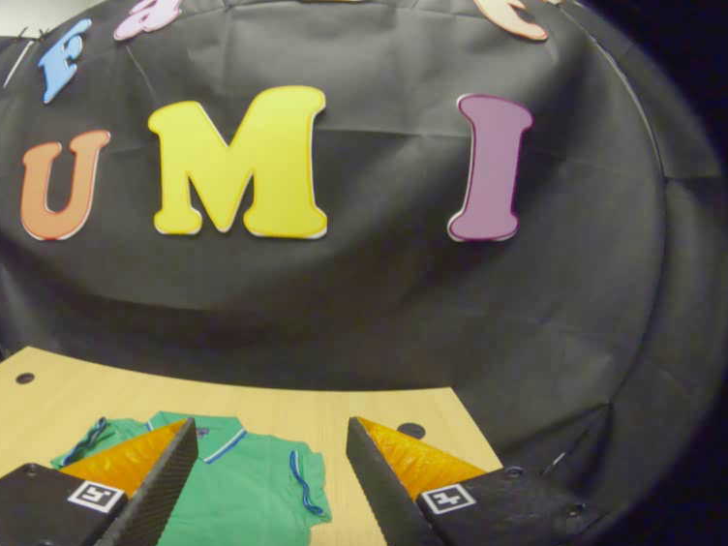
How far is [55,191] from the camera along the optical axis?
417 millimetres

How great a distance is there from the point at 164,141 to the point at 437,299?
0.637 m

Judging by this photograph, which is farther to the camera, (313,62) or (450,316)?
(450,316)

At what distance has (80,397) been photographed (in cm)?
36.7

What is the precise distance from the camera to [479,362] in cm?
63.8

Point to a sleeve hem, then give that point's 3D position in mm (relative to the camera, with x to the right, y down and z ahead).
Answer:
(311,497), at (-44, 356, 324)

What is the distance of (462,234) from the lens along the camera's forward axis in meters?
0.544

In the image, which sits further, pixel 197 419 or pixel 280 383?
pixel 280 383

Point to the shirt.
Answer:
(224, 521)

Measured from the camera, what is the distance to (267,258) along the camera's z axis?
1.774ft

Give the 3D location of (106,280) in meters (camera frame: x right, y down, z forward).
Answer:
(-0.548, 0.012, 0.500)

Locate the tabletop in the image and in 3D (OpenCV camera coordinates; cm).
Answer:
(40, 405), at (-59.8, 29.9, 28.6)

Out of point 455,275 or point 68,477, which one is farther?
point 455,275

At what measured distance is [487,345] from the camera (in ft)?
2.053

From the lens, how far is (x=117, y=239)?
486 millimetres

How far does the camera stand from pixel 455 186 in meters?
0.515

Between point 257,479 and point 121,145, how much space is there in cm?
75.0

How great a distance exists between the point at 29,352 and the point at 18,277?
0.255 m

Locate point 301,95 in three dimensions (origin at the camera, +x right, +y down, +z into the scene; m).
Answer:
(-0.084, -0.360, 0.460)

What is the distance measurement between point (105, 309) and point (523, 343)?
0.955m
